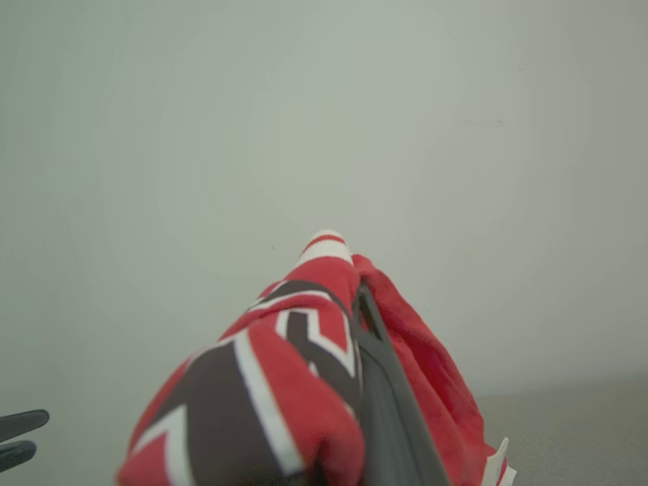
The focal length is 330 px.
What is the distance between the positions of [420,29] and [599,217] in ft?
1.660

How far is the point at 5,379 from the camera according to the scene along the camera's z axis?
60.6 cm

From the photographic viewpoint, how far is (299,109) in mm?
599

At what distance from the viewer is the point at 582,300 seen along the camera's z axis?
62.8 centimetres

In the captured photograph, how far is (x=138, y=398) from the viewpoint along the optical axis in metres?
0.627

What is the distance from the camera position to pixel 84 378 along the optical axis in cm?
61.7

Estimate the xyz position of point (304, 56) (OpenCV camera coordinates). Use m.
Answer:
(-0.035, -0.319, 0.588)

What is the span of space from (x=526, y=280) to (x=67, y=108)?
89.9 cm

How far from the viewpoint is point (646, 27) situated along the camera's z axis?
586mm

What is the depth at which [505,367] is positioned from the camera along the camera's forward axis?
63.0 centimetres

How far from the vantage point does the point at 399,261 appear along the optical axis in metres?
0.635

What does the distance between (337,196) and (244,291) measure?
25.1cm

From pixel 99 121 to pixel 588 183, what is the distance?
91.1 cm

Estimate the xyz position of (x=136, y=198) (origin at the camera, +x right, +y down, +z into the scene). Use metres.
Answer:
(-0.333, -0.077, 0.597)

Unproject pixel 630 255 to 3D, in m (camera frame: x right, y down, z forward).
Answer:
(0.627, 0.023, 0.628)

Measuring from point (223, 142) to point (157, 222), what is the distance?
0.185m

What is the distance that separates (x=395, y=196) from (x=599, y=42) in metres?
0.477

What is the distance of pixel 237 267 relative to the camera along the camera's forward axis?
0.618 meters
